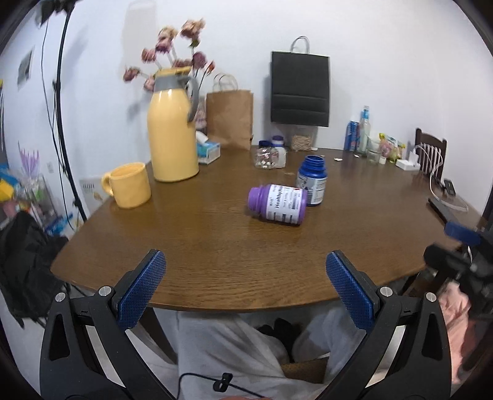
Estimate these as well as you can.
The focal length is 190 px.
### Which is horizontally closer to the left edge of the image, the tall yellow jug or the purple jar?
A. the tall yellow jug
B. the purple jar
A. the tall yellow jug

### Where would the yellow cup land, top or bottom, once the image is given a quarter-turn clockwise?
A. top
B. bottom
A. top

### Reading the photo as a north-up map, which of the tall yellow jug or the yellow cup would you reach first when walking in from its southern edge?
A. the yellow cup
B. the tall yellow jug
A. the yellow cup

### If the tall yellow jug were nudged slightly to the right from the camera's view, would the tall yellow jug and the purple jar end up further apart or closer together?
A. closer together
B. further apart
A. closer together

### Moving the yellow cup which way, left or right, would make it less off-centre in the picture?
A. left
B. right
B. right

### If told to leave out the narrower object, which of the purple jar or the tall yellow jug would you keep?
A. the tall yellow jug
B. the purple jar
A. the tall yellow jug

